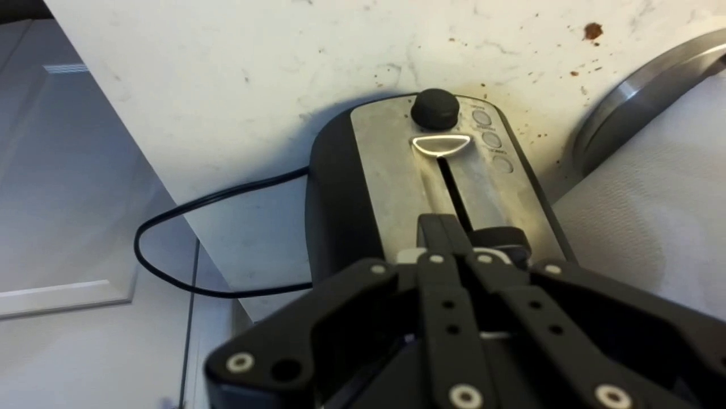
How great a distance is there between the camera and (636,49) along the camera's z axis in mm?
291

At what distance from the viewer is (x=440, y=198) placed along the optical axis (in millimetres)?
231

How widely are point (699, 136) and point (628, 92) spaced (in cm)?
5.6

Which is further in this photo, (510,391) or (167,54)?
(167,54)

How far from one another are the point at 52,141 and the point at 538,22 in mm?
862

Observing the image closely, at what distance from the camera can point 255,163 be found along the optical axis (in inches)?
12.66

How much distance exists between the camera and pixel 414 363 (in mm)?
88

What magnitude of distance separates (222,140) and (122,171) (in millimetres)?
546

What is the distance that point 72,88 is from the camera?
2.864ft

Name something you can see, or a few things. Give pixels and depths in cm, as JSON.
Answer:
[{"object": "paper towels", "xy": [652, 221], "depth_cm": 30.6}, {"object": "toaster lever", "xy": [502, 237], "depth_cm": 19.8}]

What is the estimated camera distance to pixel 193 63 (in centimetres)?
24.9

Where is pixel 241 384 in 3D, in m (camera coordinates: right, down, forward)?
(-0.024, 0.035, 0.081)

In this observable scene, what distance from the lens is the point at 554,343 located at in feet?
0.277

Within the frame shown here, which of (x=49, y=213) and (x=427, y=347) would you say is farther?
(x=49, y=213)

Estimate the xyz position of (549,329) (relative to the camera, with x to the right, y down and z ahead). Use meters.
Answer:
(0.040, 0.027, 0.089)

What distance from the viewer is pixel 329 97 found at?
28.4 cm

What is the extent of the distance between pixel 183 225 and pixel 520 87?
0.561 meters

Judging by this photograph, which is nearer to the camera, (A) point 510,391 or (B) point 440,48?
(A) point 510,391
